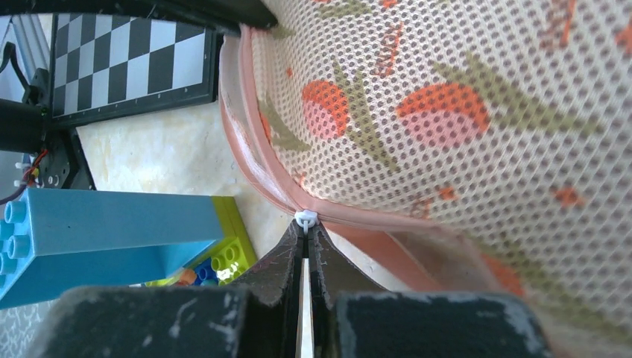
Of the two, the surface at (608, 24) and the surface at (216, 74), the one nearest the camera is the surface at (608, 24).
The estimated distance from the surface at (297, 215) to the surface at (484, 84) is 0.08 m.
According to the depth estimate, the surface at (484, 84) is 0.10 m from the camera.
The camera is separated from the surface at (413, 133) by 0.11 m.
